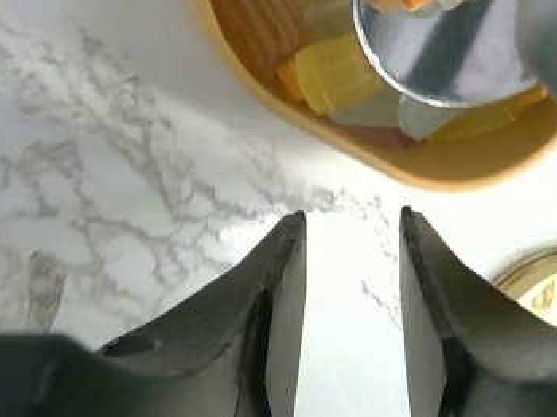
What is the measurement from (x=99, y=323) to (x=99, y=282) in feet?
0.04

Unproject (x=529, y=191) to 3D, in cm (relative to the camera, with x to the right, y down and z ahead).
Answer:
(8.3, -0.5, 20.0)

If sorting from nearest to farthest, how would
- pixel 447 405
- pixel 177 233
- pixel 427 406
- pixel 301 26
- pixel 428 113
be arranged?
pixel 447 405
pixel 427 406
pixel 301 26
pixel 428 113
pixel 177 233

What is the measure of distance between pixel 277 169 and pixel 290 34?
0.169ft

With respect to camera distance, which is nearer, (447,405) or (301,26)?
(447,405)

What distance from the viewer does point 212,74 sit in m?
0.16

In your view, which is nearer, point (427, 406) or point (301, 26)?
point (427, 406)

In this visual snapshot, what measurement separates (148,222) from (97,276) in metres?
0.02

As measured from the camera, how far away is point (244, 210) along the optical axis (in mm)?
175

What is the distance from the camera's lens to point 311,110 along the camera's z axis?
5.21 inches

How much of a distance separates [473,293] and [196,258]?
0.10 meters

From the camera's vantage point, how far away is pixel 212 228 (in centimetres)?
17.5

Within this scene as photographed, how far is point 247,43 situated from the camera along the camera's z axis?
125 mm

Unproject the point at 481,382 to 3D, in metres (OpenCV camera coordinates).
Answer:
(0.017, 0.014, 0.051)

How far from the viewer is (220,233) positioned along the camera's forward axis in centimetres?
17.6

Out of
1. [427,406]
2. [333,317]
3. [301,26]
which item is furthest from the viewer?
[333,317]

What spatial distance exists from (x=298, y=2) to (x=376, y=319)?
0.358 feet

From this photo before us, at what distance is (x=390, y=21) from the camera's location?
129 millimetres

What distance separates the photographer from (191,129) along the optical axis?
164 mm

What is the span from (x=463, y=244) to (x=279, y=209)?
65mm

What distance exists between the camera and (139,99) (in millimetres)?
158

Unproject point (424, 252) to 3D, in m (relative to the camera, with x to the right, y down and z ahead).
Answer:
(0.026, 0.008, 0.112)

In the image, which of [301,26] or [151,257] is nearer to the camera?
[301,26]
